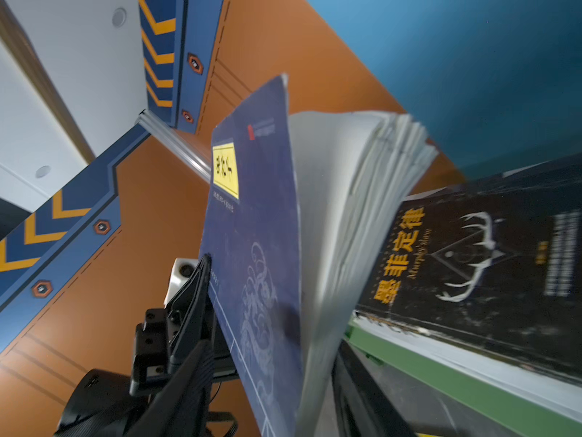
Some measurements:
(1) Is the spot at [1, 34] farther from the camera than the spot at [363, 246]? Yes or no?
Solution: Yes.
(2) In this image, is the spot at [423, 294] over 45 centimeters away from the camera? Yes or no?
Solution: No.
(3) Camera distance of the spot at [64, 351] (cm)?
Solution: 59.9 centimeters.
